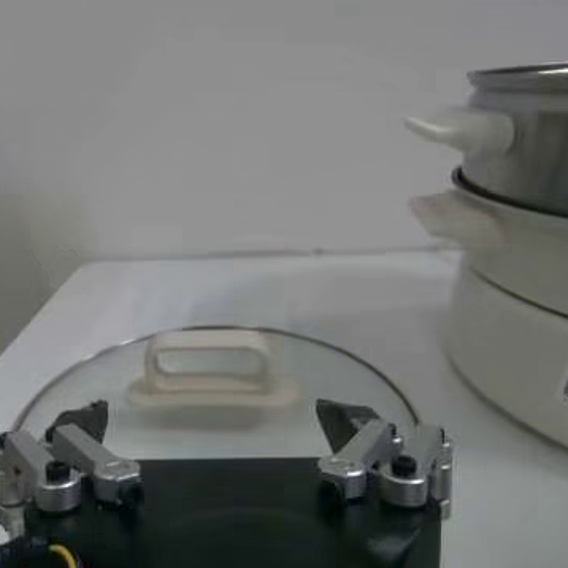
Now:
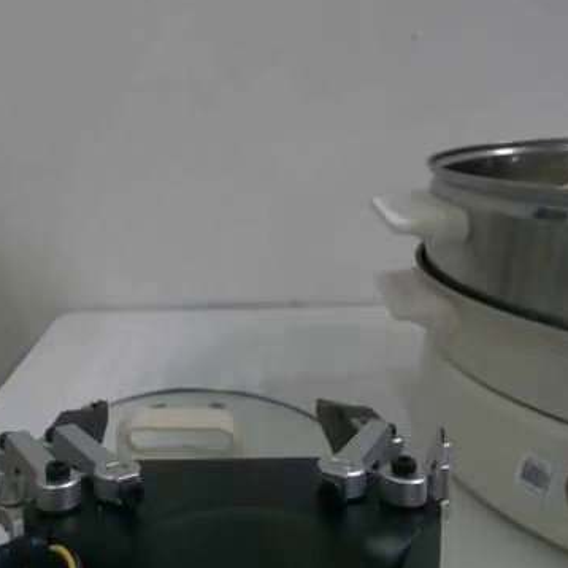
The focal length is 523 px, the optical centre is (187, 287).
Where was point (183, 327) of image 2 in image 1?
[205, 274]
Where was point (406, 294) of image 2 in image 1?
[441, 213]
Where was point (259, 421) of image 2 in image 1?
[285, 355]
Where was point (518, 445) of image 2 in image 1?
[561, 360]
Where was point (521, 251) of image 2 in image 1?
out of view
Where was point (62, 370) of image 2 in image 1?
[84, 312]
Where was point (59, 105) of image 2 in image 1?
[78, 46]
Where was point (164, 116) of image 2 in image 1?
[186, 56]
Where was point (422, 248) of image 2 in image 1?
[459, 170]
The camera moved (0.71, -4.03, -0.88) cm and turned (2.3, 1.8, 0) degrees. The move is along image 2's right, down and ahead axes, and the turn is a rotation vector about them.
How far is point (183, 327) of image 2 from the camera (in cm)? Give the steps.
Match in image 1: (205, 274)
Lens distortion: small
Corrected for the turn = (205, 274) rotated by (-2.3, -1.8, 0) degrees = (189, 295)
Parallax in y = 295 - 327 = -32 px
Pixels from centre = 295 - 287 = 8 px
Depth = (focal length × move down - pixels from centre × move ahead) / parallax = (523 × (-4.03) - 8 × (-0.88)) / (-32) = (-2107.69 - (-7.04)) / (-32) = -2100.65 / (-32) = 65.6 cm
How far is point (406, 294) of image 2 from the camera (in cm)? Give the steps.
Match in image 1: (441, 213)
Lens distortion: small
Corrected for the turn = (441, 213) rotated by (-2.3, -1.8, 0) degrees = (420, 235)
Parallax in y = 235 - 294 = -59 px
Pixels from centre = 235 - 287 = -52 px
Depth = (focal length × move down - pixels from centre × move ahead) / parallax = (523 × (-4.03) - (-52) × (-0.88)) / (-59) = (-2107.69 - 45.76) / (-59) = -2153.45 / (-59) = 36.5 cm
